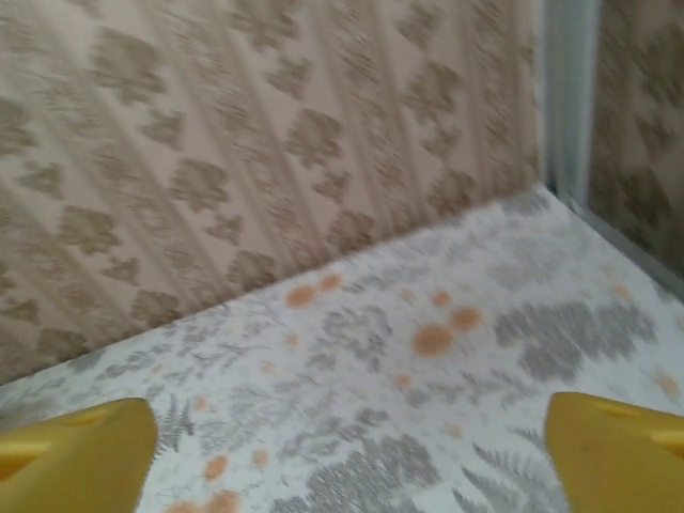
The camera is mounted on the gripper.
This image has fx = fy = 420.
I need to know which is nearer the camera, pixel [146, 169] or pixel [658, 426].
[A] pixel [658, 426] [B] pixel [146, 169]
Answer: [A] pixel [658, 426]
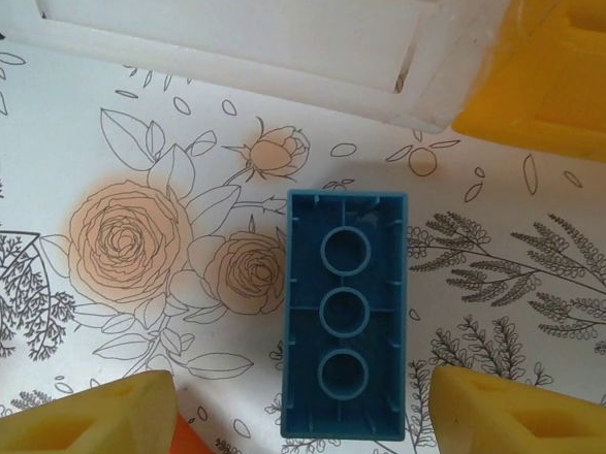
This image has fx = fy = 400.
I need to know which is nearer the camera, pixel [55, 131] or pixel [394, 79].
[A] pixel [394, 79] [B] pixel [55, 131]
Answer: [A] pixel [394, 79]
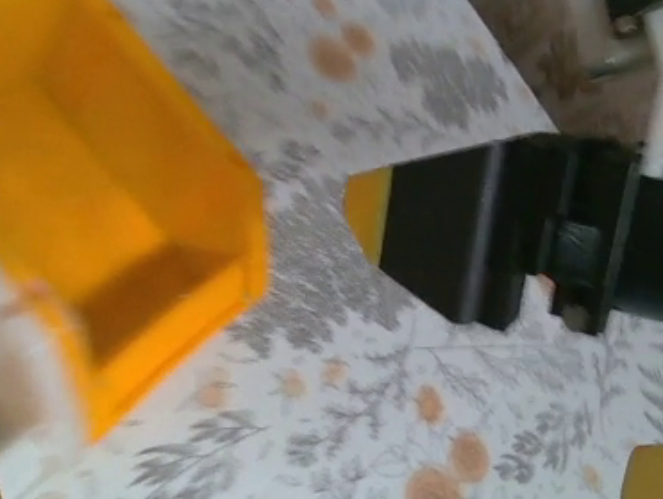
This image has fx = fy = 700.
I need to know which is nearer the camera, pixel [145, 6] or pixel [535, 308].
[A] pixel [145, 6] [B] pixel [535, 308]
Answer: [A] pixel [145, 6]
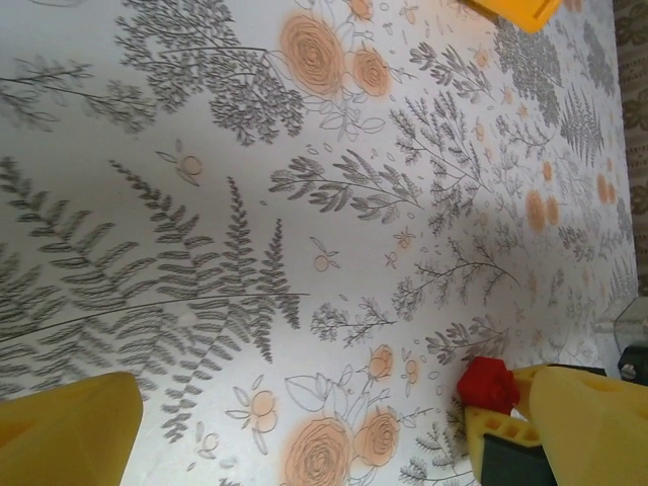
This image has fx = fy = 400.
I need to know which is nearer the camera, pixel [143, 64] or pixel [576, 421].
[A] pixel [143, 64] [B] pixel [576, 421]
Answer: [B] pixel [576, 421]
